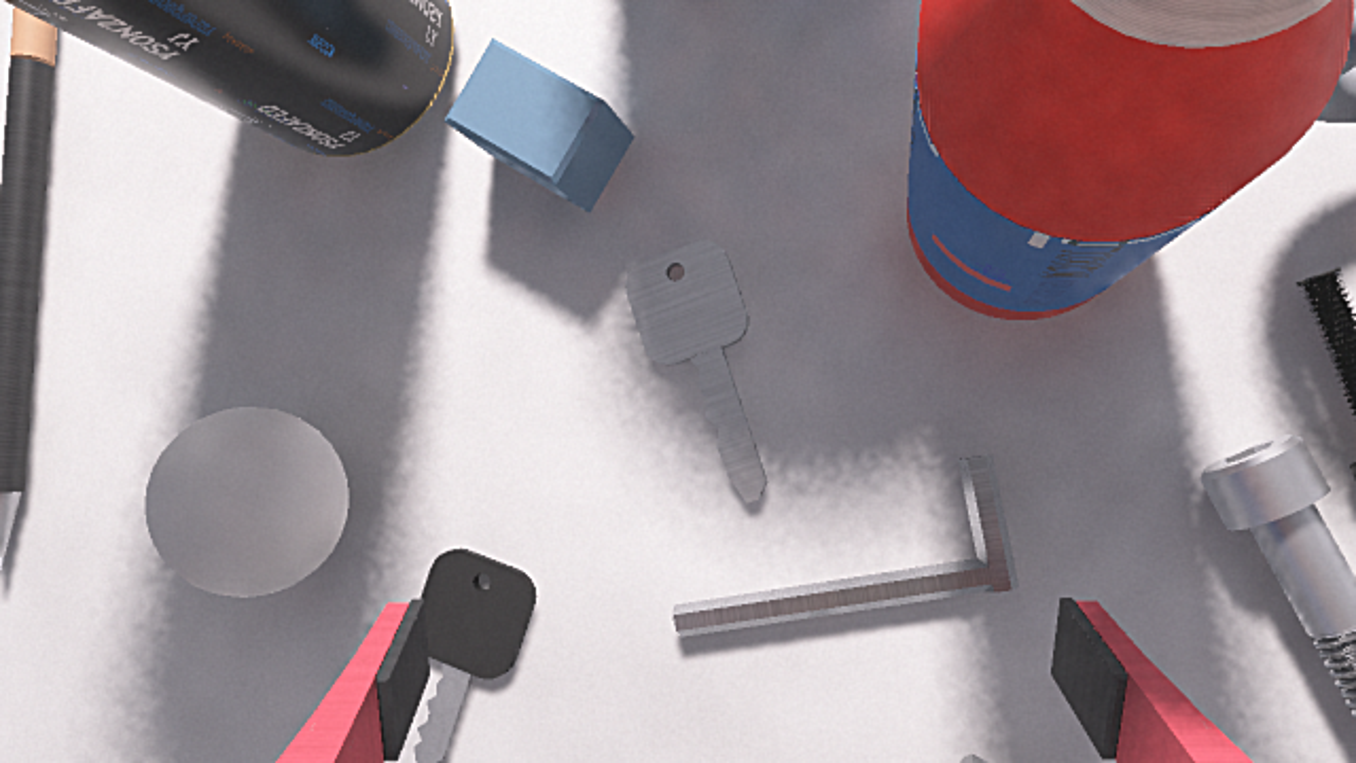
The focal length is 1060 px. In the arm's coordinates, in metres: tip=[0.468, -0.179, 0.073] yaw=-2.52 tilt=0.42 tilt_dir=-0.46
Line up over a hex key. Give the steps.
Hex key: pixel (880, 586)
Going straight down, the gripper lands at: (791, 572)
Gap right in the picture: about 0.019 m
Gap up in the picture: about -0.001 m
Picture right, in the arm's axes = (cos(yaw), sin(yaw)) = (cos(-2.52), sin(-2.52)) = (-0.813, -0.582)
Picture up, in the arm's axes = (-sin(yaw), cos(yaw)) = (0.582, -0.813)
Move = gap right * picture right + gap up * picture up = 0.019 * (-0.813, -0.582) + (-0.001) * (0.582, -0.813) = (-0.016, -0.010) m
Goal = tip + move = (0.468, -0.179) + (-0.016, -0.010) = (0.452, -0.189) m
Length of the move = sqrt((-0.016)^2 + (-0.010)^2) = 0.019 m
Lined up before moving (within 0.02 m)? 0.019 < 0.02, so yes
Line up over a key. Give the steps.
Key: pixel (700, 338)
Going straight down, the gripper lands at: (791, 572)
Gap right in the picture: about -0.019 m
Gap up in the picture: about 0.049 m
Picture right, in the arm's axes = (cos(yaw), sin(yaw)) = (cos(-2.52), sin(-2.52)) = (-0.813, -0.582)
Picture up, in the arm's axes = (-sin(yaw), cos(yaw)) = (0.582, -0.813)
Move = gap right * picture right + gap up * picture up = -0.019 * (-0.813, -0.582) + 0.049 * (0.582, -0.813) = (0.044, -0.029) m
Goal = tip + move = (0.468, -0.179) + (0.044, -0.029) = (0.512, -0.208) m
Length of the move = sqrt(0.044^2 + (-0.029)^2) = 0.053 m
Lined up before moving (within 0.02 m)? 0.053 >= 0.02, so no
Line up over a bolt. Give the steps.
Bolt: pixel (1293, 541)
Going straight down, the gripper lands at: (791, 572)
Gap right in the picture: about 0.091 m
Gap up in the picture: about 0.010 m
Picture right, in the arm's axes = (cos(yaw), sin(yaw)) = (cos(-2.52), sin(-2.52)) = (-0.813, -0.582)
Picture up, in the arm's axes = (-sin(yaw), cos(yaw)) = (0.582, -0.813)
Move = gap right * picture right + gap up * picture up = 0.091 * (-0.813, -0.582) + 0.010 * (0.582, -0.813) = (-0.068, -0.061) m
Goal = tip + move = (0.468, -0.179) + (-0.068, -0.061) = (0.400, -0.240) m
Length of the move = sqrt((-0.068)^2 + (-0.061)^2) = 0.091 m
Lined up before moving (within 0.02 m)? 0.091 >= 0.02, so no
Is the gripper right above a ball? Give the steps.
Ball: pixel (246, 501)
Going straight down, the gripper lands at: (791, 572)
Gap right in the picture: about -0.102 m
Gap up in the picture: about 0.016 m
Picture right, in the arm's axes = (cos(yaw), sin(yaw)) = (cos(-2.52), sin(-2.52)) = (-0.813, -0.582)
Picture up, in the arm's axes = (-sin(yaw), cos(yaw)) = (0.582, -0.813)
Move = gap right * picture right + gap up * picture up = -0.102 * (-0.813, -0.582) + 0.016 * (0.582, -0.813) = (0.092, 0.046) m
Goal = tip + move = (0.468, -0.179) + (0.092, 0.046) = (0.560, -0.133) m
Length of the move = sqrt(0.092^2 + 0.046^2) = 0.103 m
Lined up (within 0.02 m)? 0.103 >= 0.02, so no
